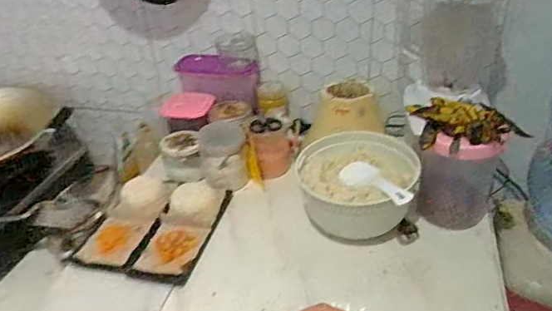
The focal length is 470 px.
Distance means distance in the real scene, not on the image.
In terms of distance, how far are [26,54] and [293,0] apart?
2.330 feet

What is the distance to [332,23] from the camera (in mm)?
962

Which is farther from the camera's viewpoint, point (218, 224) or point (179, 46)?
point (179, 46)

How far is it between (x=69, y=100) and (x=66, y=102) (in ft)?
0.041

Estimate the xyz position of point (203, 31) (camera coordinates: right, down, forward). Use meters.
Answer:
(-0.157, -0.270, 1.046)

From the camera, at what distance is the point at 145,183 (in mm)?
898

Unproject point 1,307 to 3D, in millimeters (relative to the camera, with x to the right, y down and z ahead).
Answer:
(-519, 288, 921)

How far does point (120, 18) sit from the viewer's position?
1.069 m

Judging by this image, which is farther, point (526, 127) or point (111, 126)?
point (111, 126)

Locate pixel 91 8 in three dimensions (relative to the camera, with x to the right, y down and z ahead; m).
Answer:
(-0.405, -0.323, 1.079)

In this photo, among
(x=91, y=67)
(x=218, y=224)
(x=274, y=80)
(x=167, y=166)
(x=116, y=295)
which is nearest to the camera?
(x=116, y=295)

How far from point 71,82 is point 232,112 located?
48.2cm

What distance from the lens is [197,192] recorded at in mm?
831

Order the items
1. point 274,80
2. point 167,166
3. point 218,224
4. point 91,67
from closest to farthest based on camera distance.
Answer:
1. point 218,224
2. point 167,166
3. point 274,80
4. point 91,67

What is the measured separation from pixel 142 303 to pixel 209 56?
0.566 meters

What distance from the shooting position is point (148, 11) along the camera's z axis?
1051mm

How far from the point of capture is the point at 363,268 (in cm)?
72.8

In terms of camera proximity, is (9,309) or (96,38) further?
(96,38)

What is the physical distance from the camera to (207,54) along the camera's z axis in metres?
1.069

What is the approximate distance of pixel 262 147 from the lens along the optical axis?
0.977 metres

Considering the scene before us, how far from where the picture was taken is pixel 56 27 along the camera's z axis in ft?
3.751

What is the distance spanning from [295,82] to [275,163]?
0.221 m

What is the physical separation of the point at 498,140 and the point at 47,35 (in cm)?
102.8
